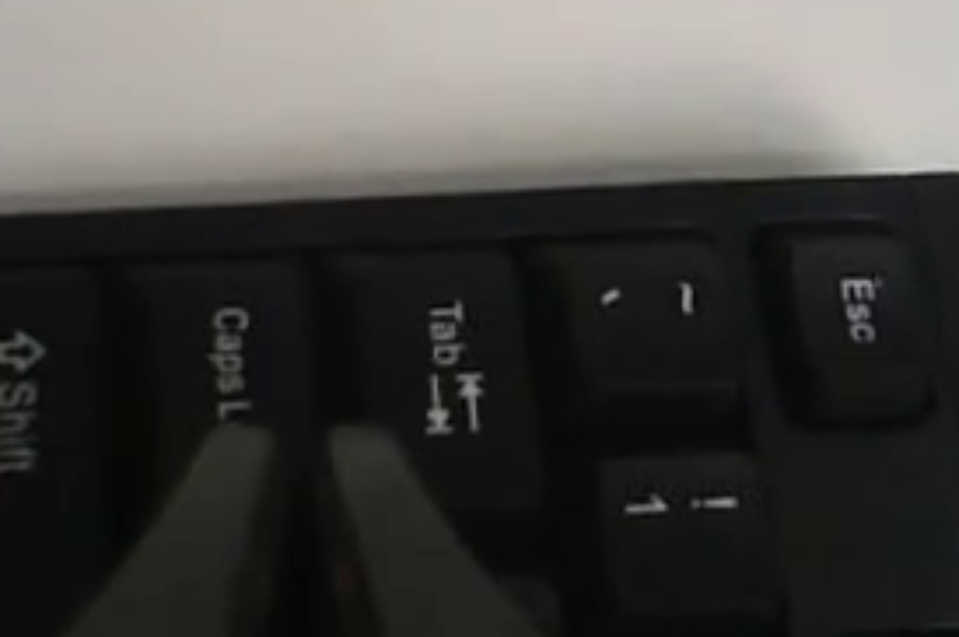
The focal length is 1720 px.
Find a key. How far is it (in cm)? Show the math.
Location: (435, 320)
Endpoints: (369, 418), (529, 395)
Span in the image = √((529 − 369)² + (418 − 395)²) = 162 px
Actual span ≈ 1.4 cm
Depth = focal length × actual span / span in the image = 1720 × 1.4 / 162 = 14.9 cm
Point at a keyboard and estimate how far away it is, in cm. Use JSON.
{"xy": [747, 439], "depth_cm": 15.2}
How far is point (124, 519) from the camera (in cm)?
14.5
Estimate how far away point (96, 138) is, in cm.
17.7
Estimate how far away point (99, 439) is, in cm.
14.7
